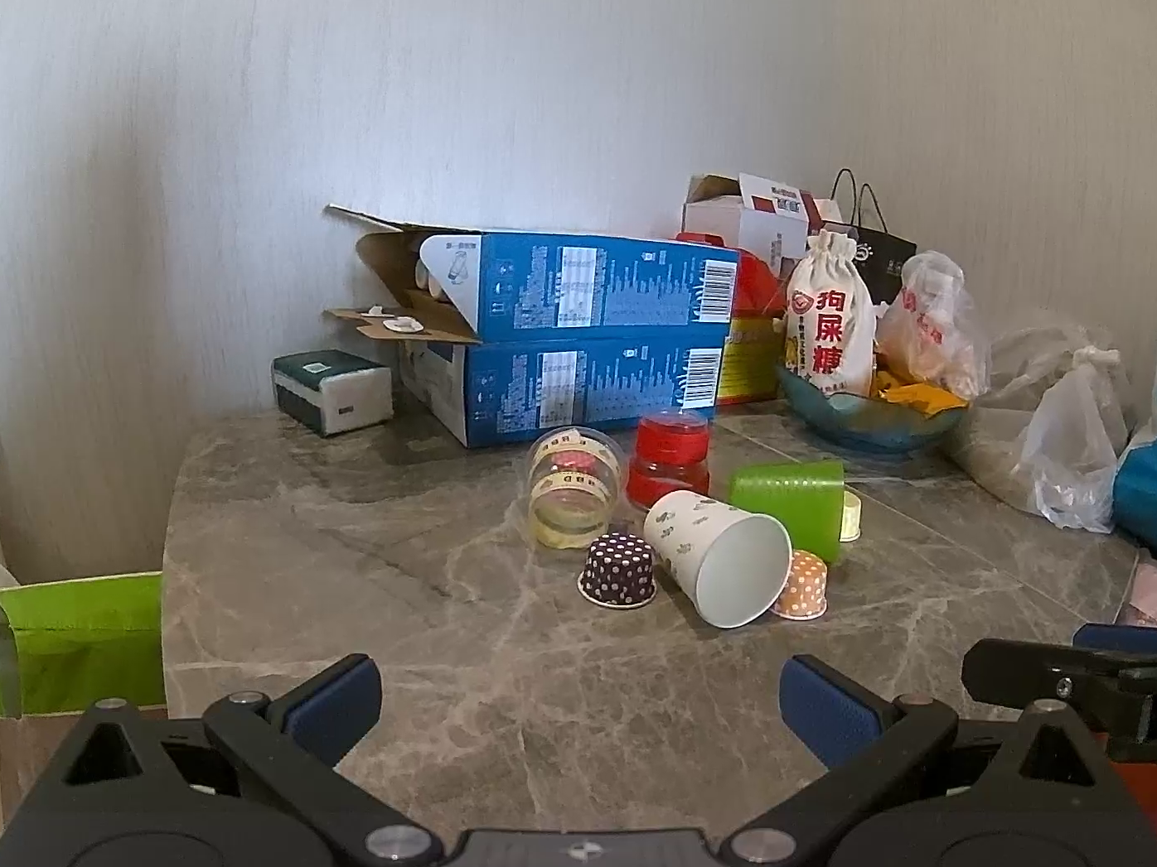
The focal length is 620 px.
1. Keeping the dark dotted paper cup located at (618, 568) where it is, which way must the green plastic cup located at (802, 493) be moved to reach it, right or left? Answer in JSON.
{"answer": "left"}
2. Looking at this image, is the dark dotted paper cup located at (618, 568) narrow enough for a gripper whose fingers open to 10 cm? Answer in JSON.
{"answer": true}
